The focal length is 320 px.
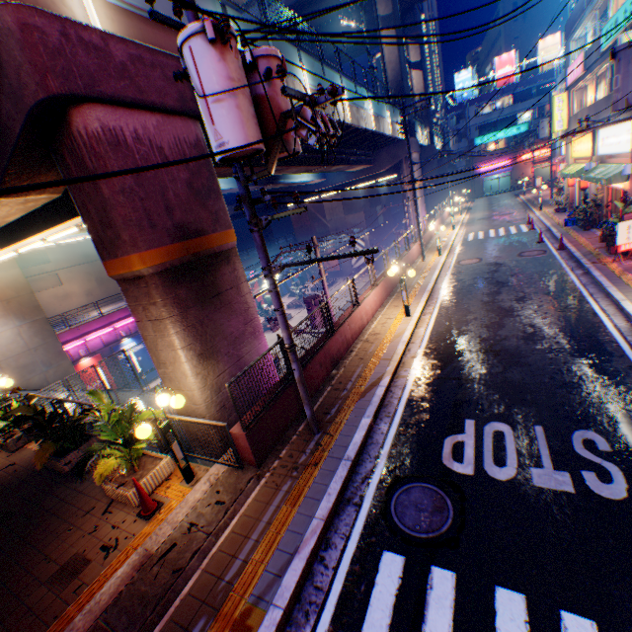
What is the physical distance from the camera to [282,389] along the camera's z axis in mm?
7895

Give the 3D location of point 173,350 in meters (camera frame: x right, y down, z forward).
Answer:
(-3.41, 0.81, 7.55)

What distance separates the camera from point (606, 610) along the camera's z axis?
3801 mm

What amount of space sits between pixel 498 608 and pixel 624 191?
64.8ft

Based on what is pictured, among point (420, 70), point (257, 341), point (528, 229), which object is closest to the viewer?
point (257, 341)

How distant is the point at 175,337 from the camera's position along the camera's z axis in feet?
24.3

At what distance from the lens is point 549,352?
890cm

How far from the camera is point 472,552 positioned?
4723mm

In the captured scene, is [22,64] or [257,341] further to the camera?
[257,341]

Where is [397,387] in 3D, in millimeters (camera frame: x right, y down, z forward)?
(2334, 2051, 9055)

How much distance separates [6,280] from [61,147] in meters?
16.8

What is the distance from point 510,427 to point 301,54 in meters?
17.0

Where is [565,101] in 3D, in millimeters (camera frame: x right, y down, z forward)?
(18358, -15813, 23266)

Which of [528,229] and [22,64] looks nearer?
[22,64]

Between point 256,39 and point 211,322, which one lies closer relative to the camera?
point 256,39

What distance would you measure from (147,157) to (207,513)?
748cm

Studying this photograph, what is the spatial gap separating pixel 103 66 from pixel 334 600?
10.1m

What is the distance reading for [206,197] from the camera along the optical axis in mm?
8242

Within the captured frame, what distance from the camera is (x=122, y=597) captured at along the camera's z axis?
493 centimetres

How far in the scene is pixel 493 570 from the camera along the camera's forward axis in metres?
4.45

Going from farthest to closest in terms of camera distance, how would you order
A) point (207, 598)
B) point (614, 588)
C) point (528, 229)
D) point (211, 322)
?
point (528, 229), point (211, 322), point (207, 598), point (614, 588)

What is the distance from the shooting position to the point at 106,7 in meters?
7.02

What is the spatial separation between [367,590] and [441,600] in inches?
39.8
